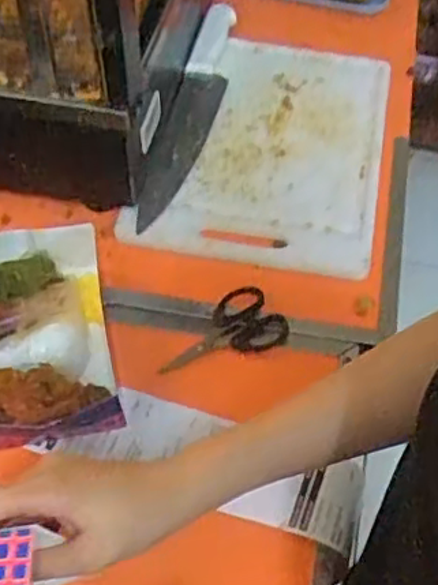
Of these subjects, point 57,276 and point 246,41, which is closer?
point 57,276

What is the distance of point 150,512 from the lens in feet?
1.411

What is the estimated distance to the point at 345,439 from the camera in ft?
1.459

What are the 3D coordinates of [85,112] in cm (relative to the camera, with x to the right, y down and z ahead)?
(-11.3, -15.3, 67.9)

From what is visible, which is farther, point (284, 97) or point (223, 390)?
point (284, 97)

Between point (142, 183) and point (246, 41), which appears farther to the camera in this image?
point (246, 41)

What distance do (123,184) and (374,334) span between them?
0.286 meters

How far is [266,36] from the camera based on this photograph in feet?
3.118

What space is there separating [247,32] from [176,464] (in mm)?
649

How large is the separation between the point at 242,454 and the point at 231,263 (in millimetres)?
297

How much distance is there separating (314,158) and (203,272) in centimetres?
19.5

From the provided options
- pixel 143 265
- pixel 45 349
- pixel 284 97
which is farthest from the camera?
pixel 284 97

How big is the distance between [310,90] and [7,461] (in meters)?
0.526

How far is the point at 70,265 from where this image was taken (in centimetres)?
69.3

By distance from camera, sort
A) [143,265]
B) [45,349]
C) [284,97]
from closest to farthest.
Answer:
[45,349], [143,265], [284,97]

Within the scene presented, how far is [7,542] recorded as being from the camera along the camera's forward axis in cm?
38.7

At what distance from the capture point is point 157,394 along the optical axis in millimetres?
643

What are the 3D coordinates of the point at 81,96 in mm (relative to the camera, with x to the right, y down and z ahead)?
(-115, -164, 670)

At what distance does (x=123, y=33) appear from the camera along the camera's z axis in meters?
0.825

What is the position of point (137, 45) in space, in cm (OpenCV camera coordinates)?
(-8.5, -26.2, 84.9)

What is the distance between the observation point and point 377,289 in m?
0.676

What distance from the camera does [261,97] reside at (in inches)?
33.98

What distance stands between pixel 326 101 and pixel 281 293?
28.0 centimetres
